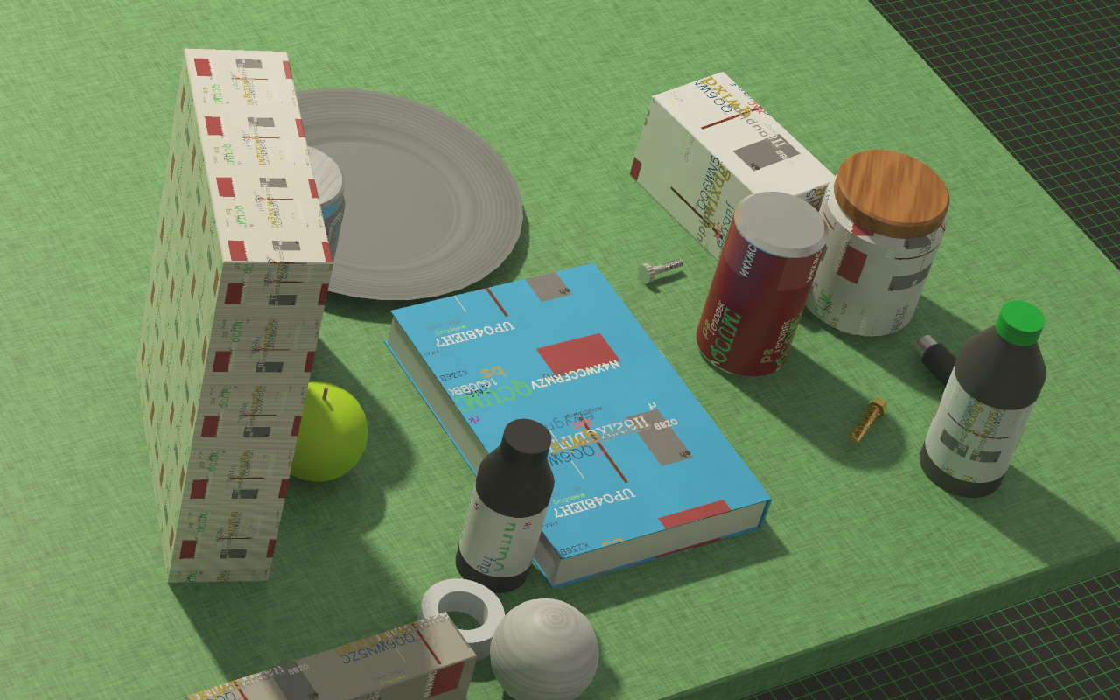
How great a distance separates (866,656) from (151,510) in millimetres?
1393

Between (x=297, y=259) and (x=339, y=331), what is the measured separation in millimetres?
366

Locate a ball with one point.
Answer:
(544, 651)

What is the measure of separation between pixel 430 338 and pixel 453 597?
21.8 centimetres

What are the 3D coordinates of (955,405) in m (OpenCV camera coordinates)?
(0.265, 0.037, 2.105)

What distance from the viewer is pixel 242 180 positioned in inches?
71.40

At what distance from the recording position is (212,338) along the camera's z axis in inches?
70.89

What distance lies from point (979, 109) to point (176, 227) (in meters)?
2.191

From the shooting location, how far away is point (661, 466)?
6.769 feet

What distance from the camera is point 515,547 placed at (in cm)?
196.4

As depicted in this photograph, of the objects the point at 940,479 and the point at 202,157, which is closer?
the point at 202,157

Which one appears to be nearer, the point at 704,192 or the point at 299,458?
the point at 299,458

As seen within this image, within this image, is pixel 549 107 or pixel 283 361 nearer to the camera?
pixel 283 361

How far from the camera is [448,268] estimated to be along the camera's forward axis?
7.184ft

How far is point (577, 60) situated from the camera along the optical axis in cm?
240.9

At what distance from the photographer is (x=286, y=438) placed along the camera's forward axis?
1.872 meters

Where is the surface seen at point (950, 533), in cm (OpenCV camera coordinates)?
(26.3, 12.4, 211.5)

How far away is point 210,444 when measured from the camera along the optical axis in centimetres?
186.2
